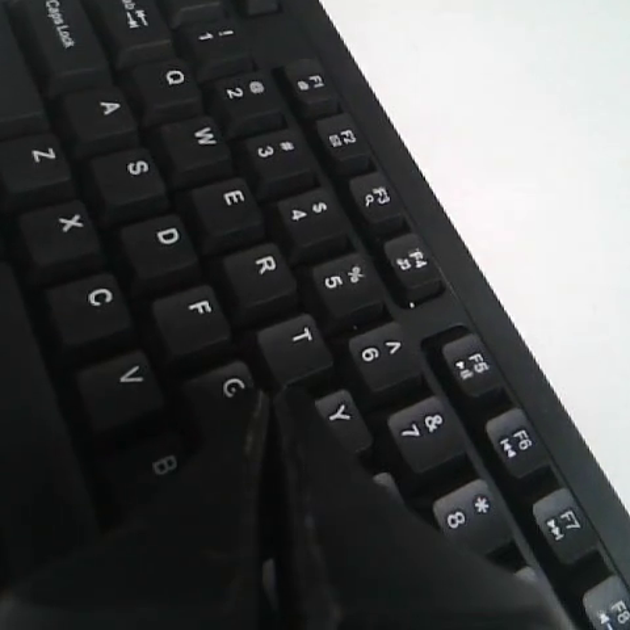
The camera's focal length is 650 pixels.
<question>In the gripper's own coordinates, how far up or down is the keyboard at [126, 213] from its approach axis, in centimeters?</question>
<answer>up: 3.8</answer>
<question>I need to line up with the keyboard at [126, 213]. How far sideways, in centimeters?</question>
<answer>left: 3.2</answer>
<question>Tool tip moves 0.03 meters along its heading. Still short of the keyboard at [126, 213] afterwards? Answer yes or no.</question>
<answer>Yes</answer>
